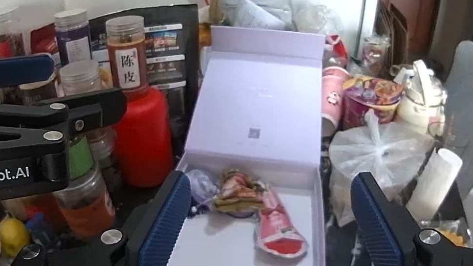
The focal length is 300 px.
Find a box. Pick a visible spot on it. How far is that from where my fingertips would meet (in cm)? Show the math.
Where the fingertips would meet: at (272, 178), depth ≈ 12.9 cm
Box: at (256, 117), depth ≈ 51.8 cm
Forward = object depth − fingertip depth = 51.8 − 12.9 = 38.9 cm
Right of the fingertips ≈ -2.5 cm
Down from the fingertips ≈ 0.2 cm
Total distance = √(forward² + right² + down²) = √(38.9² + (-2.5)² + 0.2²) = 39.0 cm
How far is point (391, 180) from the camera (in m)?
0.40
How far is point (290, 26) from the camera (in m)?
0.71
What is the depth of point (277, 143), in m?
0.49
